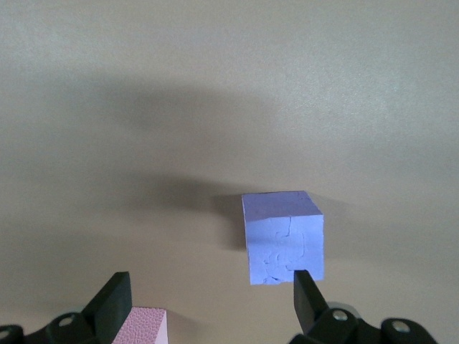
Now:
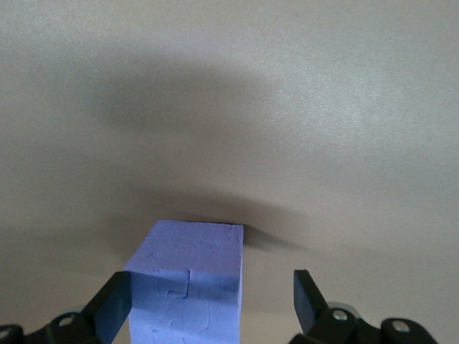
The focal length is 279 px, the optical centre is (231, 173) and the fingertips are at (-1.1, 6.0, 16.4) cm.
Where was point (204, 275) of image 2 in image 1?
[300, 218]
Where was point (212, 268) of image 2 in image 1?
[304, 213]
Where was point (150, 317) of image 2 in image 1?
[263, 253]
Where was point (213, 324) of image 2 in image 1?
[306, 252]
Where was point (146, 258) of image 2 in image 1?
[256, 214]
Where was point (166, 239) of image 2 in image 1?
[259, 203]
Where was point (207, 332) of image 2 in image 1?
[302, 258]
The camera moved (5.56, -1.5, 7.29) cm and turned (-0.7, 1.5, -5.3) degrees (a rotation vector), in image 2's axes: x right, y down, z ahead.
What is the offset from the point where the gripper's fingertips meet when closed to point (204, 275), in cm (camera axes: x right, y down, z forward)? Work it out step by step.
Match in image 1: (300, 218)
Lens distortion: small
Without the rotation = (300, 218) rotated by (0.7, -1.5, 5.3) degrees = (288, 220)
Disparity in x = 288 - 204 = 84 px
Pixels from centre = 288 - 231 = 57 px
Depth = (focal length * move right - pixels from centre * move ahead) / disparity = (279 * 5.56 - 57 * 7.29) / 84 = (1551.24 - 415.53) / 84 = 1135.71 / 84 = 13.5 cm
Right of the camera = (x - centre x) * depth / focal length = (204 - 231) * 13.5 / 279 = -1.3 cm
Down from the camera = (y - centre y) * depth / focal length = (275 - 173) * 13.5 / 279 = 4.9 cm
From the fingertips = (right, down, depth) - fingertips = (-1.3, 4.9, 13.5) - (-1.1, 6.0, 16.4) = (-0.2, -1.1, -2.9) cm
Between the fingers? maybe
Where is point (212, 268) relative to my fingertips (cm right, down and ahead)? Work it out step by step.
Match in image 1: (304, 213)
Lens distortion: small
Without the rotation = (304, 213) rotated by (0.7, -1.5, 5.3) degrees = (292, 215)
Disparity in x = 292 - 212 = 80 px
Pixels from centre = 292 - 231 = 61 px
Depth = (focal length * move right - pixels from centre * move ahead) / disparity = (279 * 5.56 - 61 * 7.29) / 80 = (1551.24 - 444.69) / 80 = 1106.55 / 80 = 13.8 cm
Right of the camera = (x - centre x) * depth / focal length = (212 - 231) * 13.8 / 279 = -0.9 cm
Down from the camera = (y - centre y) * depth / focal length = (268 - 173) * 13.8 / 279 = 4.7 cm
From the fingertips = (right, down, depth) - fingertips = (-0.9, 4.7, 13.8) - (-1.1, 6.0, 16.4) = (0.2, -1.3, -2.6) cm
Between the fingers? maybe
